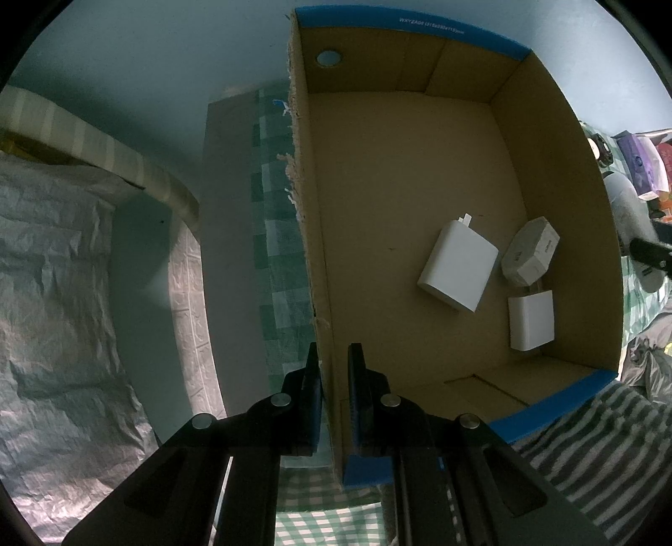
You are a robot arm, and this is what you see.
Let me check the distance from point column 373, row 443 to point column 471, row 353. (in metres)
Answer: 0.179
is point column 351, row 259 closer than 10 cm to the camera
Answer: No.
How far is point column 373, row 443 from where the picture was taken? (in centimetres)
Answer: 6.5
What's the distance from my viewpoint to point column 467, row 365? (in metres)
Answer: 0.203
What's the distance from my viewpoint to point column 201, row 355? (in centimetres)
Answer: 55.8
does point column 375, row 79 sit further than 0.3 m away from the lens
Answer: No.
